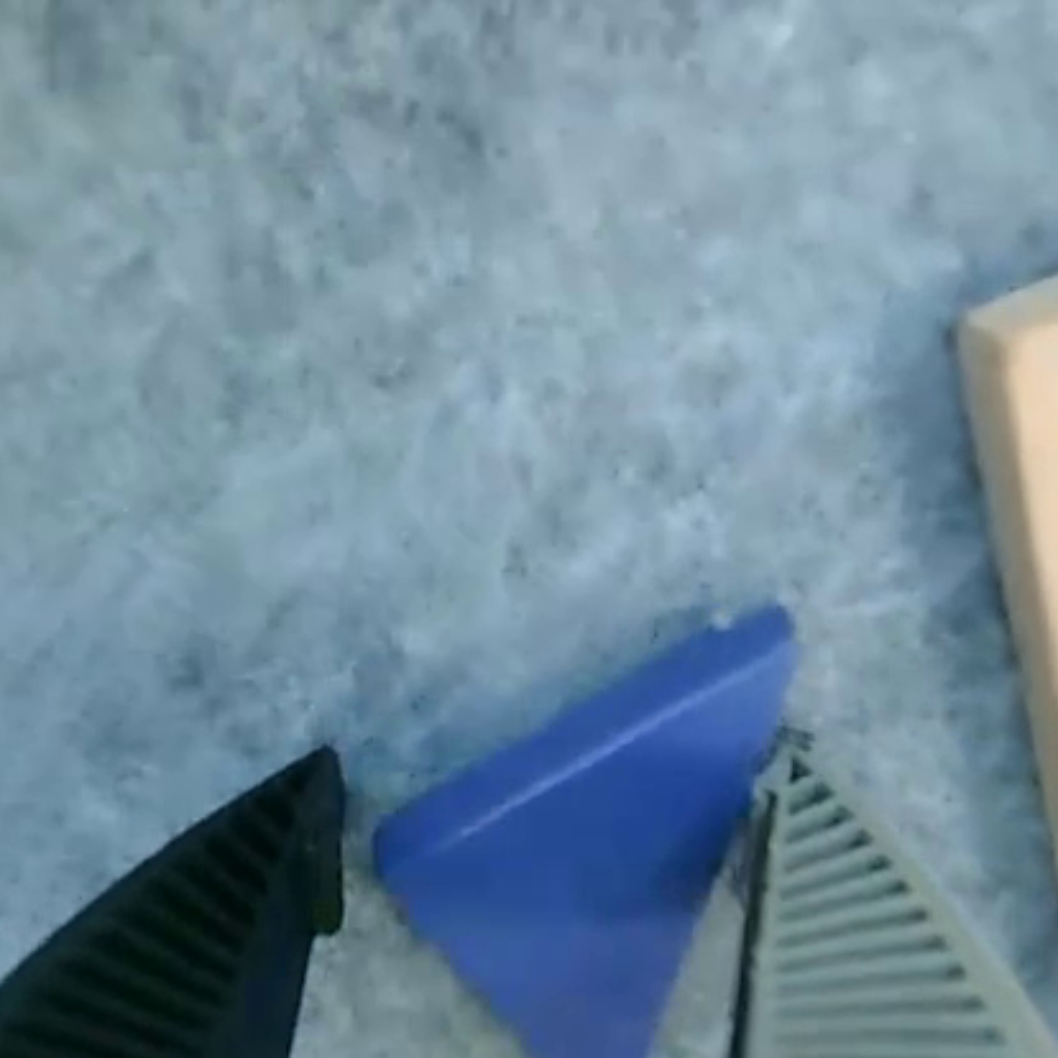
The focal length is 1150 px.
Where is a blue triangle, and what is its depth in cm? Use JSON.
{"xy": [558, 867], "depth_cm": 12.4}
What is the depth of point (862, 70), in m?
0.09
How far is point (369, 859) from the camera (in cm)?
13.2
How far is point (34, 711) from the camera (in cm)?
12.2
